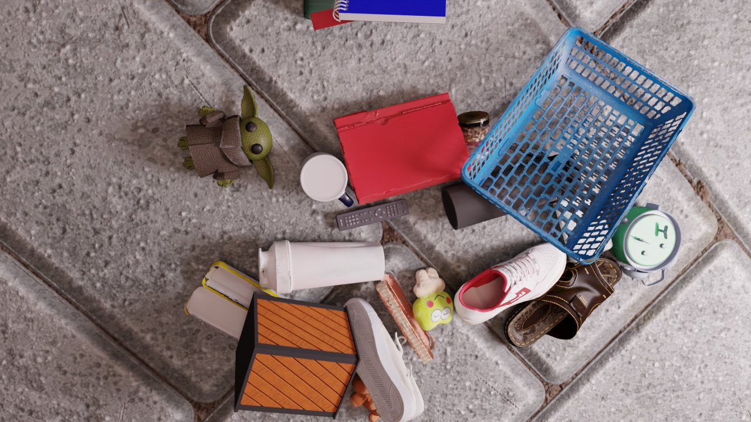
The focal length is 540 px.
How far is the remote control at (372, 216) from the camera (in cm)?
100.2
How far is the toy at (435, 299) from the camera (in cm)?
102.3
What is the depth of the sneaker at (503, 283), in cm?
100.1
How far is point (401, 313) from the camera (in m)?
0.997
